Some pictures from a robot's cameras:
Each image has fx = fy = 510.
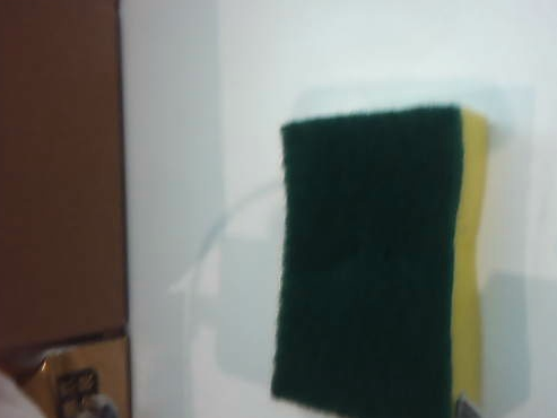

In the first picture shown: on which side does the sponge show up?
Right

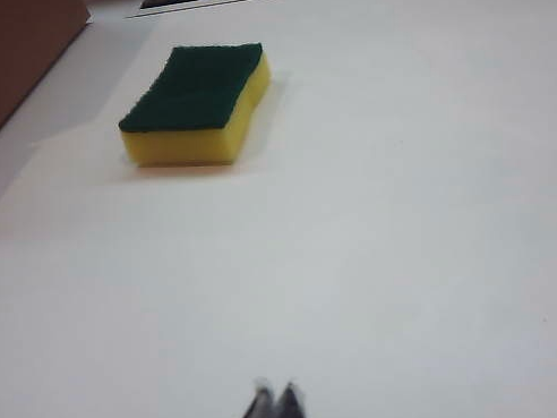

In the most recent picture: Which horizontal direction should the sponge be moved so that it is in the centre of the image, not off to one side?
Right

